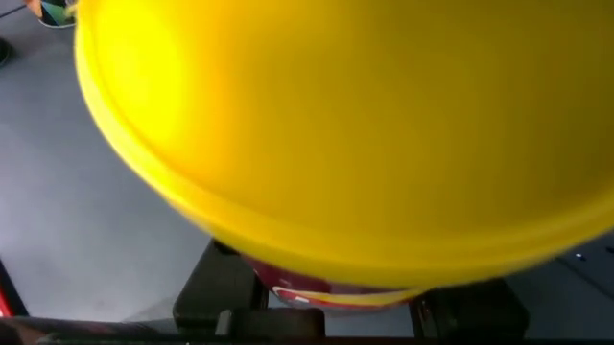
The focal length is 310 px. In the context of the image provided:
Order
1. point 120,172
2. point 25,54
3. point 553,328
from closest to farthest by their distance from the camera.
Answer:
point 553,328 < point 120,172 < point 25,54

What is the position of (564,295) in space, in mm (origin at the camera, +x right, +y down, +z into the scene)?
(177, 82, 211)

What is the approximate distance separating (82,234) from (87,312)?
0.192 feet

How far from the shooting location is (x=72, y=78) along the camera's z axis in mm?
315

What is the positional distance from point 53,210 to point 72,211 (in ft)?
0.049

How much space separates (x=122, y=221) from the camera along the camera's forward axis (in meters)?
0.238

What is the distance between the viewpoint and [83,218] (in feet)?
0.787

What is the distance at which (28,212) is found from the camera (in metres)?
0.242

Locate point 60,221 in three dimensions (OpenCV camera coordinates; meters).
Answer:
(-0.184, 0.036, 0.238)

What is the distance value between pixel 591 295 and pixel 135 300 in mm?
308

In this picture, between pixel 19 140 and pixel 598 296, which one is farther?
pixel 19 140

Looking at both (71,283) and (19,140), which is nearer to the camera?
(71,283)

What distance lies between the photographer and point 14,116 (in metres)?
0.289

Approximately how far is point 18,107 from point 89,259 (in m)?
0.183

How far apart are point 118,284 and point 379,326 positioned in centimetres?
17.7

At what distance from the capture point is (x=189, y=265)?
222mm

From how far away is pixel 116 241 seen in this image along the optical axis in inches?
9.08

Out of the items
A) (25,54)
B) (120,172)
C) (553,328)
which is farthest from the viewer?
(25,54)

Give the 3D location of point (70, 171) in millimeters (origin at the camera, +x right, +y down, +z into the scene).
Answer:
(-194, -2, 260)

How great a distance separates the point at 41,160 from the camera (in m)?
0.265

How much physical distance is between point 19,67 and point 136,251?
25.5 cm

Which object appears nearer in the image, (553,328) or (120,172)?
(553,328)

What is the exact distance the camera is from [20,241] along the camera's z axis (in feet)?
0.754
